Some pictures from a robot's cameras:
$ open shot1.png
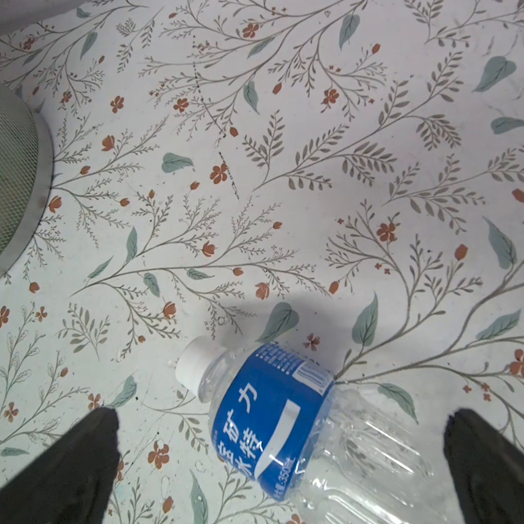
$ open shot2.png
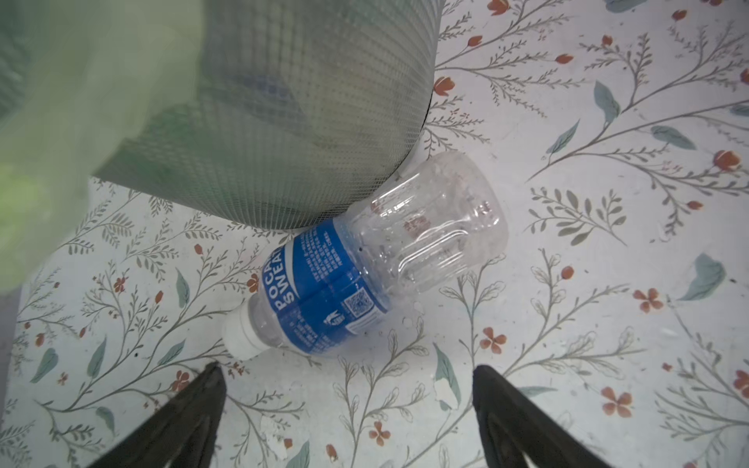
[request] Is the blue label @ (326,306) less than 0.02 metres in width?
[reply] Nope.
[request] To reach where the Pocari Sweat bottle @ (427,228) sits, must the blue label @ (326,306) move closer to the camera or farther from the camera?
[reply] Farther.
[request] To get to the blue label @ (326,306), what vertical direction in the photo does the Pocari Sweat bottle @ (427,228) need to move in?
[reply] Down.
